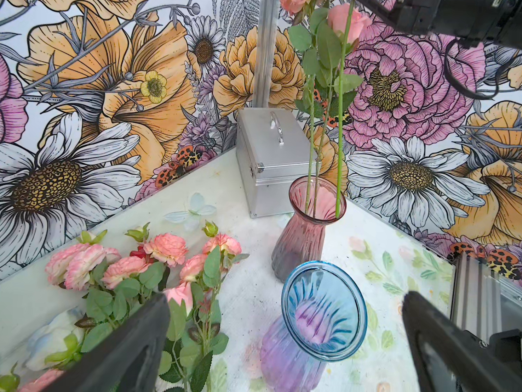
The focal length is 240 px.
Horizontally, the rose-tinted vase @ 299,243 is offset from the gripper to the right.
Horizontally, the silver case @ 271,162 is offset from the gripper to the left.
The forward distance from the fingertips along the approach axis to the rose-tinted vase @ 299,243 is 0.272 m.
In camera coordinates, the silver case has a depth of 0.528 m.
